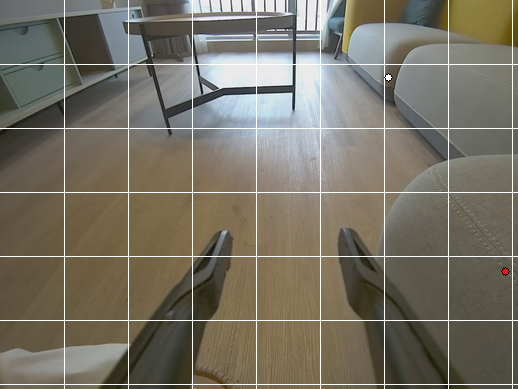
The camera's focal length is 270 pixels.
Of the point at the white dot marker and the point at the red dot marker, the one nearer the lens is the point at the red dot marker.
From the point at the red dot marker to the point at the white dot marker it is 147 centimeters.
